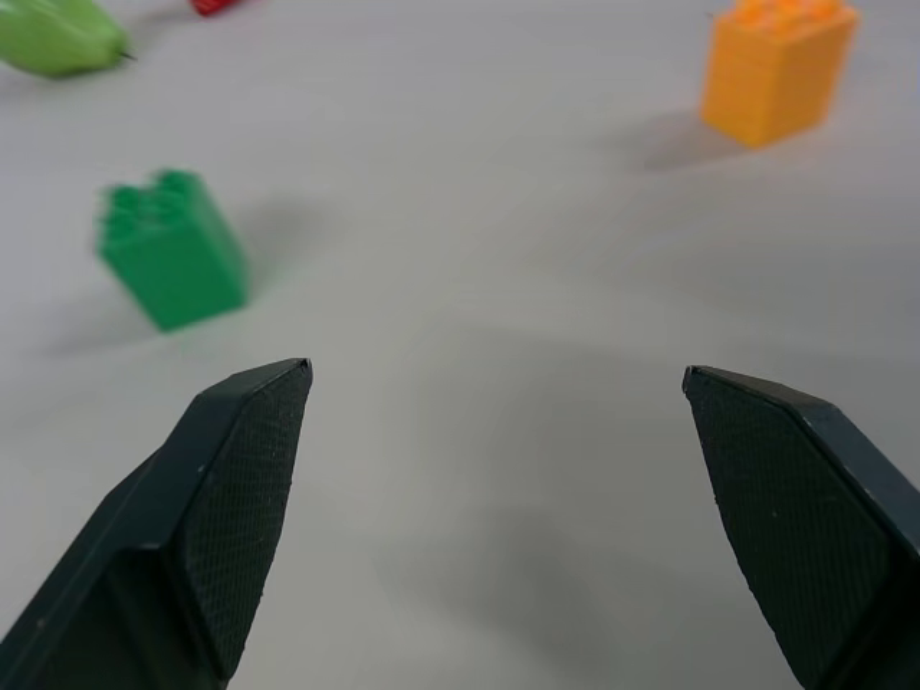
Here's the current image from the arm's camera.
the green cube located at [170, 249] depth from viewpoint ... 19.2 centimeters.
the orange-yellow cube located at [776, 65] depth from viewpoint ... 20.7 centimeters.
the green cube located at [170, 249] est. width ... 4.3 centimeters.
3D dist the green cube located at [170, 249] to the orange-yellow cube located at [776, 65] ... 22.8 centimeters.
